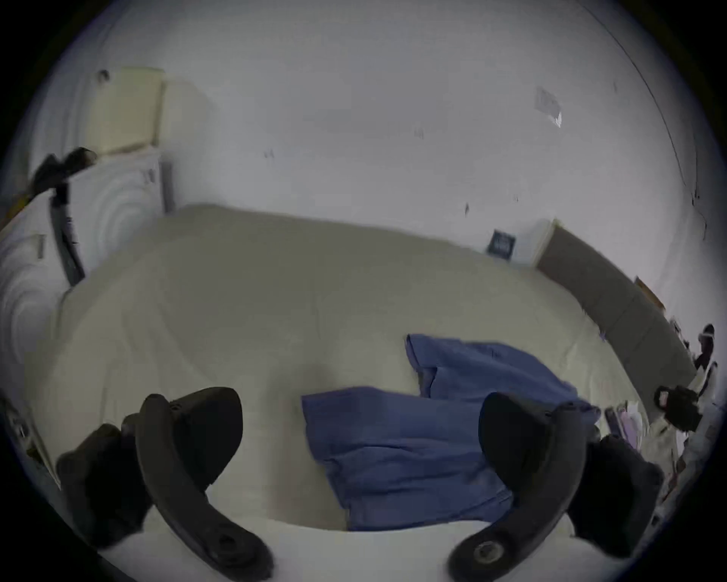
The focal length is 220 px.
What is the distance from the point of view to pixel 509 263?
951mm

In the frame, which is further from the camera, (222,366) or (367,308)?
(367,308)

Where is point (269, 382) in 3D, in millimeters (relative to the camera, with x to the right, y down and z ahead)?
(-134, 127, 267)

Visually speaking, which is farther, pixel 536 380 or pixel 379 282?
pixel 379 282

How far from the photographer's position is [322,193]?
90.1 cm

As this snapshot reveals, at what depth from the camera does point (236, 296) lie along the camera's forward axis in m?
0.382

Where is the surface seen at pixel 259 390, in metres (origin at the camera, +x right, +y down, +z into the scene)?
(-0.144, 0.136, 0.254)

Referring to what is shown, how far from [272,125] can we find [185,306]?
851mm

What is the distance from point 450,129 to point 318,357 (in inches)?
39.87

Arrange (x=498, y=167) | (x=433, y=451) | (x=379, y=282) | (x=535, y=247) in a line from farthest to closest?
(x=535, y=247)
(x=498, y=167)
(x=379, y=282)
(x=433, y=451)

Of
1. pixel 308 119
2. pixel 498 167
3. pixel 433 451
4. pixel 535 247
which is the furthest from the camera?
pixel 535 247

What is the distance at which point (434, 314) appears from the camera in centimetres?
47.1

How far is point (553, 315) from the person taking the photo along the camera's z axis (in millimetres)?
592

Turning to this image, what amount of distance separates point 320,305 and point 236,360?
0.627 ft

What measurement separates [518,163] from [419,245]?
72.8 centimetres

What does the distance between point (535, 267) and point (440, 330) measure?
3.600ft

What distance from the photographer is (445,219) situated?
0.978 m

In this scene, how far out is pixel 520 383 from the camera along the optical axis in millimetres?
316

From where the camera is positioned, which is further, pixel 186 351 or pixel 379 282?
pixel 379 282

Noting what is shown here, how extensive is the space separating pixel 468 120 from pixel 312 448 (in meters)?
1.187

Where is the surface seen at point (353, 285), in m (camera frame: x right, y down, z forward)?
(-0.025, -0.016, 0.499)

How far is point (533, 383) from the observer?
1.046ft

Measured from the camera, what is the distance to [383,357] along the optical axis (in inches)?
13.61
